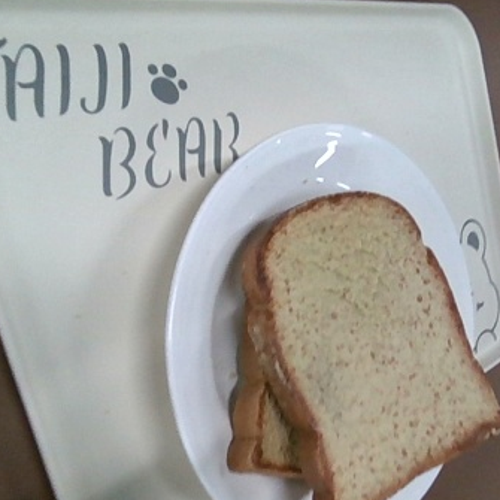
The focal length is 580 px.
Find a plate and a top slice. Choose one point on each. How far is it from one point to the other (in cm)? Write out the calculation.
Plate: pixel (309, 161), depth ≈ 30.9 cm
Top slice: pixel (372, 370), depth ≈ 26.9 cm
Difference in the image plane ≈ 11.0 cm
Depth difference = 30.9 − 26.9 = 4.0 cm
Distance = √(difference in the image plane² + depth difference²) = √(11.0² + 4.0²) = 11.7 cm
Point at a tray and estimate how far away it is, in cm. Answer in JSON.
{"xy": [87, 111], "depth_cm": 25.1}
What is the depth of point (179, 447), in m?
0.277
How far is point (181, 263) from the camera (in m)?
0.256
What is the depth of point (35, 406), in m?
0.232
